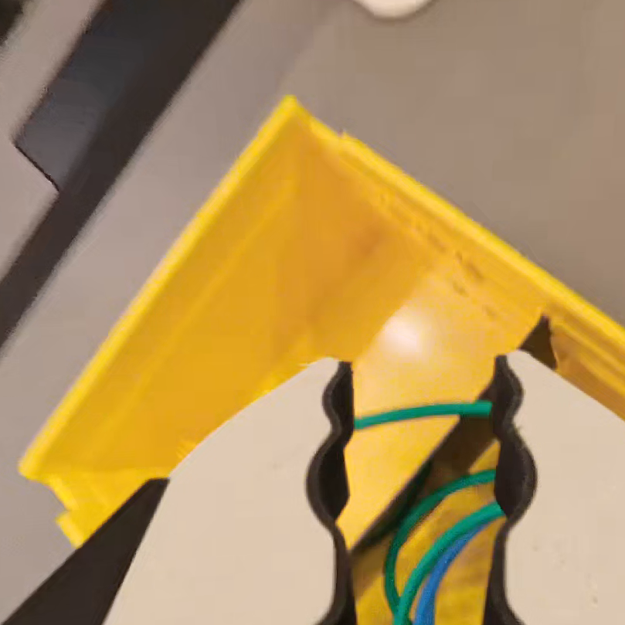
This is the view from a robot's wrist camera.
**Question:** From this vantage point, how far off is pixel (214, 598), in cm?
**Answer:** roughly 7 cm

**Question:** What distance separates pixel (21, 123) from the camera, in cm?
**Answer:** roughly 55 cm

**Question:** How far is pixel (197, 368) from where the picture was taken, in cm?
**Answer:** roughly 34 cm

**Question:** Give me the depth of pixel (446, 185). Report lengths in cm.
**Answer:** roughly 36 cm

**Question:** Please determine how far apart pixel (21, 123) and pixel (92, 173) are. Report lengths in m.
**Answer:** roughly 0.09 m

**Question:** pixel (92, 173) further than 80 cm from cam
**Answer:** no

